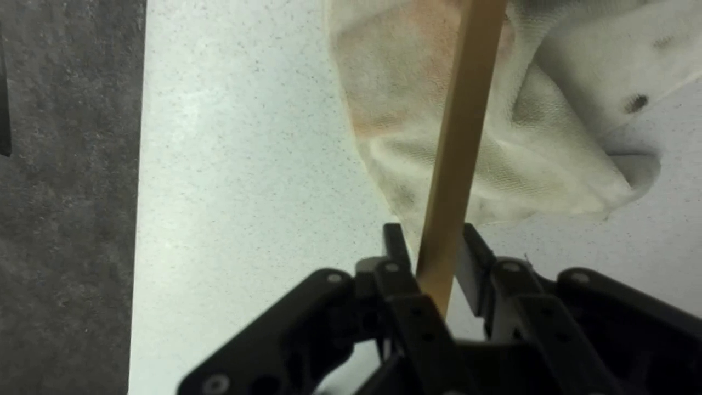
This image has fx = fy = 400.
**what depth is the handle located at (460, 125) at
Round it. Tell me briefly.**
The handle located at (460, 125) lies at roughly 15 centimeters from the camera.

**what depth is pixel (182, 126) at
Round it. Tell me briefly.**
Pixel (182, 126) lies at roughly 31 centimeters from the camera.

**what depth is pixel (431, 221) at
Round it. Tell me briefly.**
Pixel (431, 221) lies at roughly 16 centimeters from the camera.

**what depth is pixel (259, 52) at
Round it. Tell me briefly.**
Pixel (259, 52) lies at roughly 27 centimeters from the camera.

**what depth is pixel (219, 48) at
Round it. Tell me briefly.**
Pixel (219, 48) lies at roughly 27 centimeters from the camera.

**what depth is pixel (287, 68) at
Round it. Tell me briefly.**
Pixel (287, 68) lies at roughly 28 centimeters from the camera.

